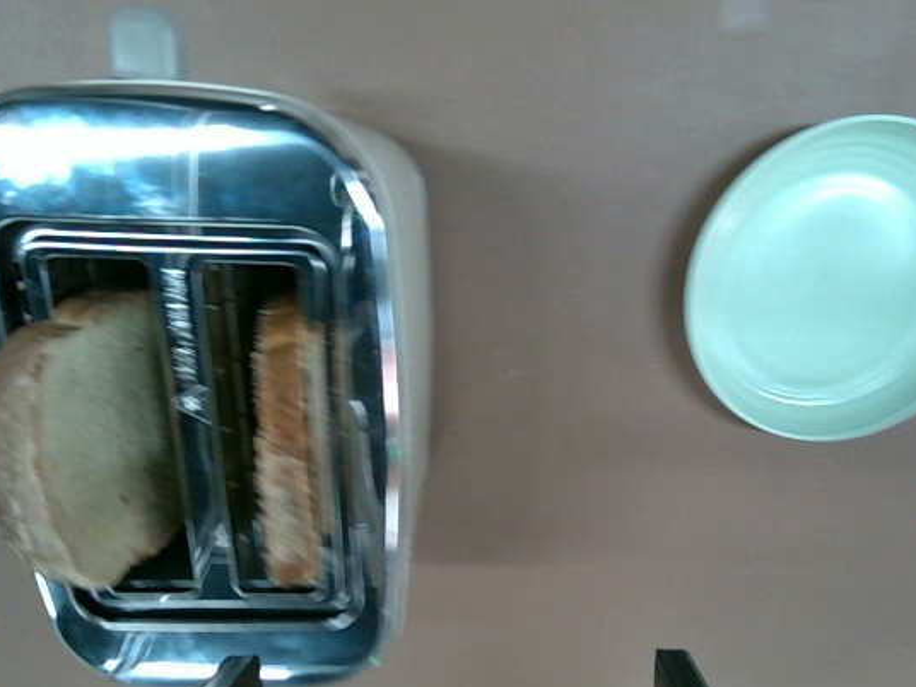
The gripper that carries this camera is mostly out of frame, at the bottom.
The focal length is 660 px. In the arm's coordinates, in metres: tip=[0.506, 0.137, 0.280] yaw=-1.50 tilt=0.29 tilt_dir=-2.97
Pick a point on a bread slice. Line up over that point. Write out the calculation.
Bread slice: at (72, 426)
Where the gripper would land: (474, 351)
Offset right in the image ≈ -0.132 m
Offset up in the image ≈ 0.036 m (measured in the arm's xy plane; from this camera angle, the point appears below the landing spot)
Image right, in the arm's axes = (cos(yaw), sin(yaw)) = (cos(-1.50), sin(-1.50)) = (0.071, -0.997)
Image up, in the arm's axes = (-sin(yaw), cos(yaw)) = (0.997, 0.071)
Move = offset right * image right + offset up * image up = -0.132 * (0.071, -0.997) + 0.036 * (0.997, 0.071) = (0.027, 0.134) m
Target = tip + move = (0.506, 0.137) + (0.027, 0.134) = (0.533, 0.271) m
Distance to move = sqrt(0.027^2 + 0.134^2) = 0.137 m
Lined up already (within 0.02 m)? 0.137 >= 0.02, so no
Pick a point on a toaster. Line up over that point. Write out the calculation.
Toaster: at (197, 195)
Where the gripper would land: (474, 351)
Offset right in the image ≈ -0.087 m
Offset up in the image ≈ 0.107 m
Image right, in the arm's axes = (cos(yaw), sin(yaw)) = (cos(-1.50), sin(-1.50)) = (0.071, -0.997)
Image up, in the arm's axes = (-sin(yaw), cos(yaw)) = (0.997, 0.071)
Move = offset right * image right + offset up * image up = -0.087 * (0.071, -0.997) + 0.107 * (0.997, 0.071) = (0.101, 0.094) m
Target = tip + move = (0.506, 0.137) + (0.101, 0.094) = (0.607, 0.231) m
Distance to move = sqrt(0.101^2 + 0.094^2) = 0.138 m
Lined up already (within 0.02 m)? 0.138 >= 0.02, so no
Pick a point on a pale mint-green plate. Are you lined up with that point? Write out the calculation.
Pale mint-green plate: at (846, 289)
Where the gripper would land: (474, 351)
Offset right in the image ≈ 0.238 m
Offset up in the image ≈ 0.036 m
Image right, in the arm's axes = (cos(yaw), sin(yaw)) = (cos(-1.50), sin(-1.50)) = (0.071, -0.997)
Image up, in the arm's axes = (-sin(yaw), cos(yaw)) = (0.997, 0.071)
Move = offset right * image right + offset up * image up = 0.238 * (0.071, -0.997) + 0.036 * (0.997, 0.071) = (0.053, -0.235) m
Target = tip + move = (0.506, 0.137) + (0.053, -0.235) = (0.559, -0.098) m
Distance to move = sqrt(0.053^2 + (-0.235)^2) = 0.241 m
Lined up (within 0.02 m)? 0.241 >= 0.02, so no
